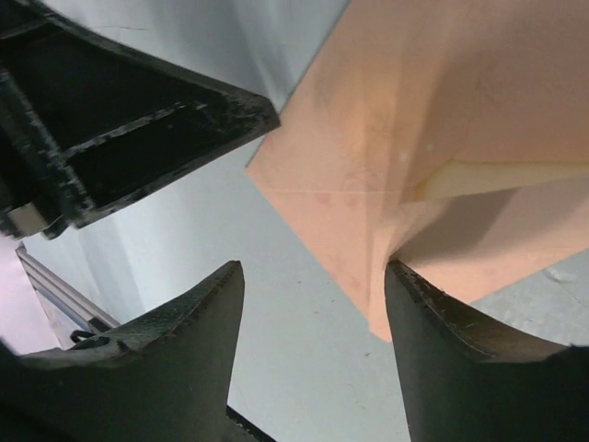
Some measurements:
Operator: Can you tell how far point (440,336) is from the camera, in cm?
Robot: 8.2 centimetres.
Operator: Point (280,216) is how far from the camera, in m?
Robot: 0.204 metres.
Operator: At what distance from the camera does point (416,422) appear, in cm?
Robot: 10.3 centimetres.
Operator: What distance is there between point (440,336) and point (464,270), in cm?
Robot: 7.6 centimetres.
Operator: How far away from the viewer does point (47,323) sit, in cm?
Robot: 68.8 centimetres.
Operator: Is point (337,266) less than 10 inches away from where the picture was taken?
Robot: Yes.
